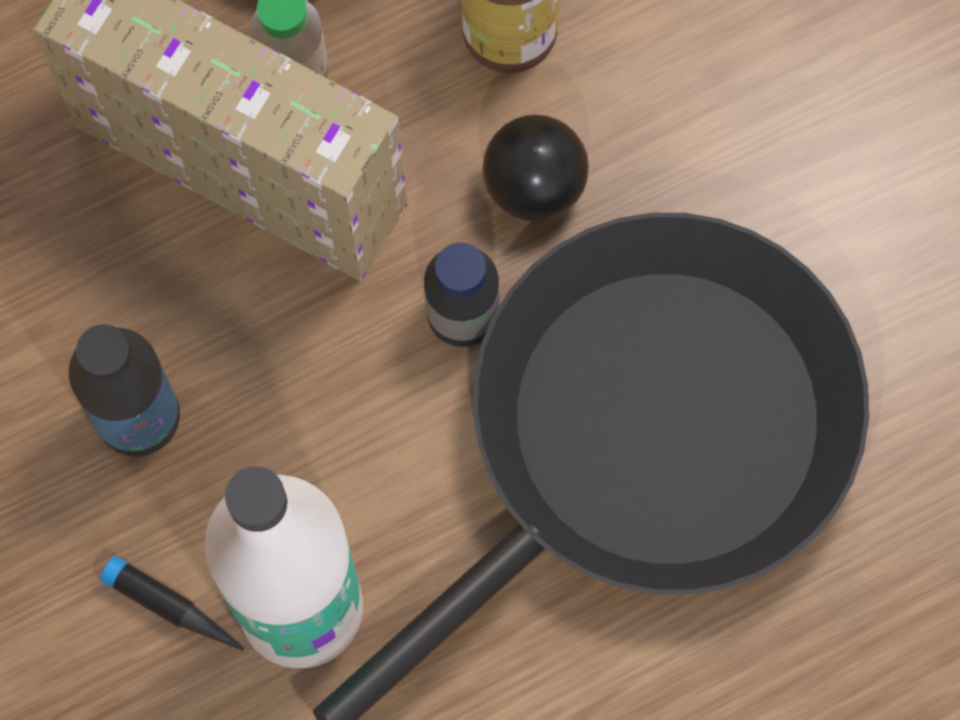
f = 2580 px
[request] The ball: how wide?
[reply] Approximately 0.2 feet
